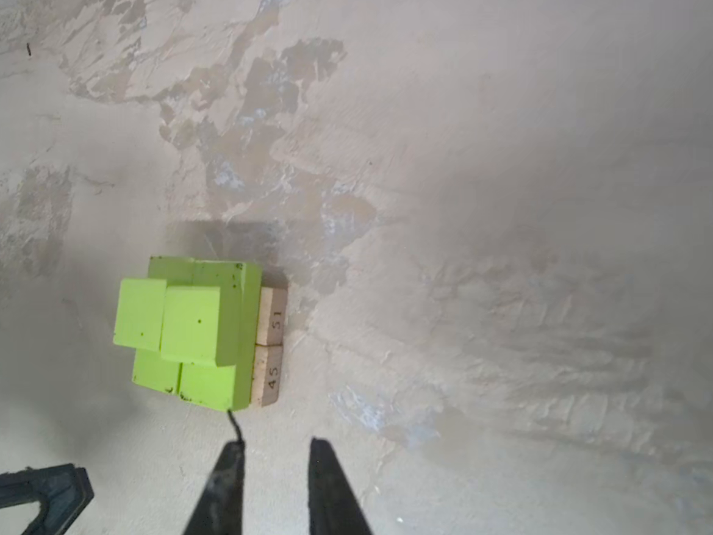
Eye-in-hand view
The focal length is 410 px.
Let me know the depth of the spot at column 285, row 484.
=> roughly 0.191 m
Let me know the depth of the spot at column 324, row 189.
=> roughly 0.202 m
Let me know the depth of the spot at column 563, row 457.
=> roughly 0.162 m
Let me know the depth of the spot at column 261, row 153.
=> roughly 0.216 m
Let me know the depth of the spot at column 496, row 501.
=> roughly 0.167 m
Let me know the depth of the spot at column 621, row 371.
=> roughly 0.160 m
